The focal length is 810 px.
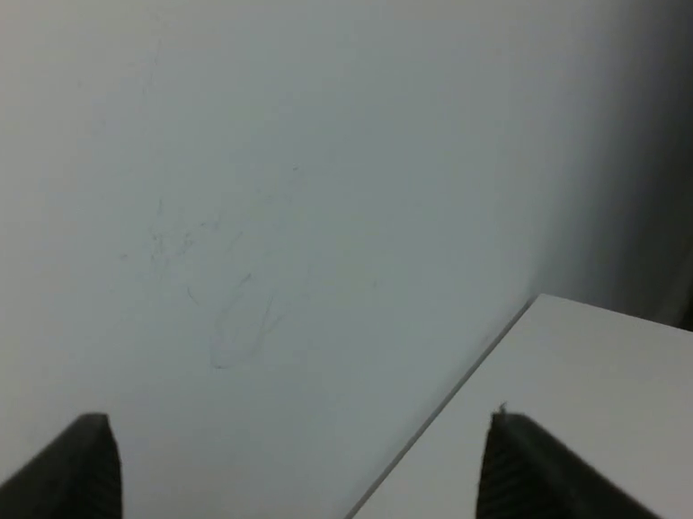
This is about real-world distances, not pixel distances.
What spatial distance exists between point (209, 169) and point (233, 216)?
0.101ft

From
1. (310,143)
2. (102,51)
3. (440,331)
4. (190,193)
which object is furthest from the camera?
(440,331)

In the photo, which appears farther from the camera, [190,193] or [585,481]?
[190,193]

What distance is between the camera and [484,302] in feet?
2.30

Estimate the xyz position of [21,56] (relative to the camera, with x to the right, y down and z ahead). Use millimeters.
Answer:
(-104, -65, 254)

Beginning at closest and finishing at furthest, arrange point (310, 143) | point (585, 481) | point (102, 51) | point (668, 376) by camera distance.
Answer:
point (585, 481) → point (102, 51) → point (310, 143) → point (668, 376)

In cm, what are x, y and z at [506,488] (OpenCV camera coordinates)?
(2.1, 3.0, 10.7)

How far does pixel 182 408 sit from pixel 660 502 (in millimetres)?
387

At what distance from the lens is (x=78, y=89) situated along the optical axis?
27.7 cm

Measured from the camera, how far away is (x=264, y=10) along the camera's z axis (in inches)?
13.90

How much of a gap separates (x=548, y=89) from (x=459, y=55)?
187 mm

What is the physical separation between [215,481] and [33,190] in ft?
0.67

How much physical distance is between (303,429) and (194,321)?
0.15 metres

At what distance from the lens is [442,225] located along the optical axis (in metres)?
0.58

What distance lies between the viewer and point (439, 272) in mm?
600

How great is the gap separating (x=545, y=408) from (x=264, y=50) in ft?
1.46

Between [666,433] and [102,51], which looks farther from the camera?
[666,433]

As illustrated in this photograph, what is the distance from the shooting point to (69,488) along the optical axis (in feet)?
0.30

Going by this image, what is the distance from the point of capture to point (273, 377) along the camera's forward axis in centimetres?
43.7

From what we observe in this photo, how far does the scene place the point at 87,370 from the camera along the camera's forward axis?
1.030 feet

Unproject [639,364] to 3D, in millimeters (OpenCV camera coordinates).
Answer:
(260, 94, 750)

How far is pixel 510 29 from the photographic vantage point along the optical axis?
59.4 cm

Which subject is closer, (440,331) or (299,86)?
(299,86)
